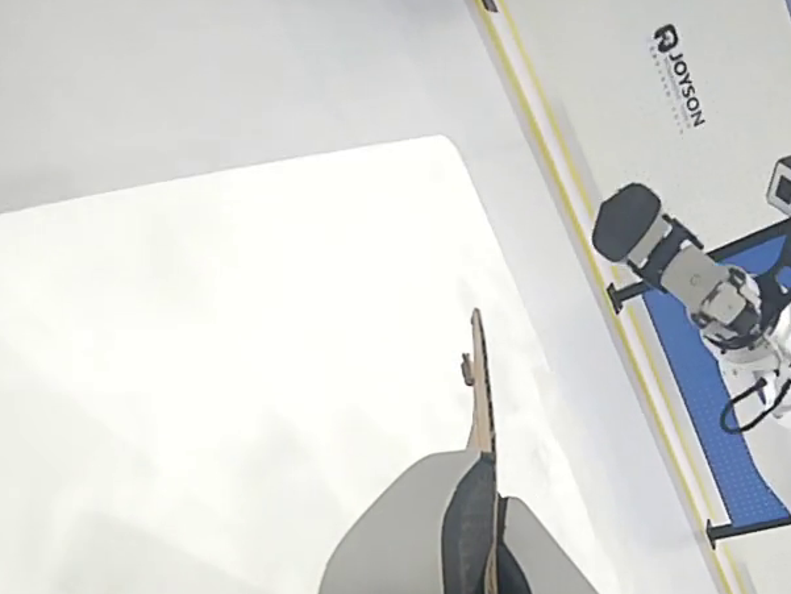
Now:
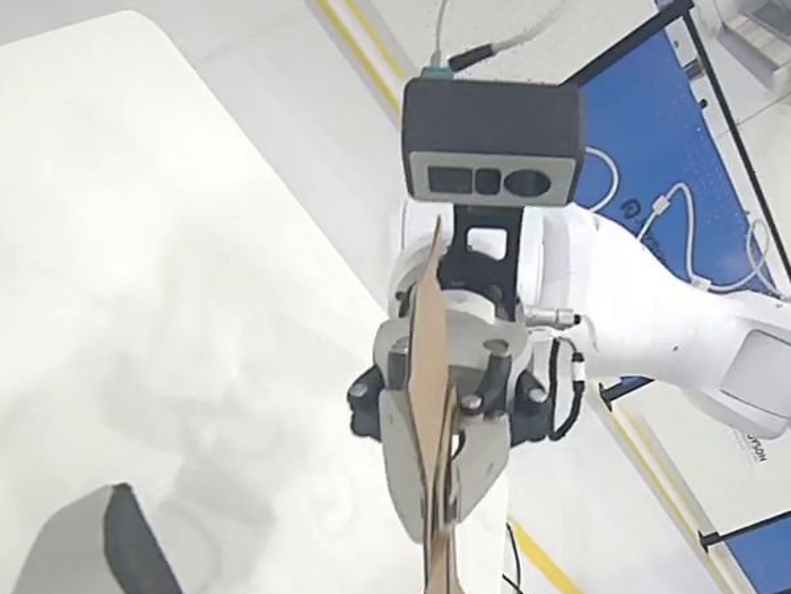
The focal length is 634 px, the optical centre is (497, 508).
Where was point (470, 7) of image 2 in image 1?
[666, 160]
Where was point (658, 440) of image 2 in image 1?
[755, 591]
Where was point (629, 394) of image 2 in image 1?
[738, 537]
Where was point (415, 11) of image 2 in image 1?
[615, 155]
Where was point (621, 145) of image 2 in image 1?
hidden
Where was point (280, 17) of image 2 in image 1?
[500, 141]
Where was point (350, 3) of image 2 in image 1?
[560, 139]
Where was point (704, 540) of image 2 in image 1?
out of view
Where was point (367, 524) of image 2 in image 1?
hidden
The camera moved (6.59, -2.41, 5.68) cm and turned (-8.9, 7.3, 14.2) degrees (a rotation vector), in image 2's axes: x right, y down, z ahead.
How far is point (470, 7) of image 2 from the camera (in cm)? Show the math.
Match in image 1: (666, 160)
Lens distortion: too large to triangulate
Depth ≈ 236.4 cm
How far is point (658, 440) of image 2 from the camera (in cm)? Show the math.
Match in image 1: (755, 591)
Lens distortion: small
Corrected for the turn = (755, 591) rotated by (8.9, -7.3, -14.2) degrees = (665, 438)
Parallax in x = 665 - 658 = 7 px, too small to triangulate
Depth ≈ 376.1 cm
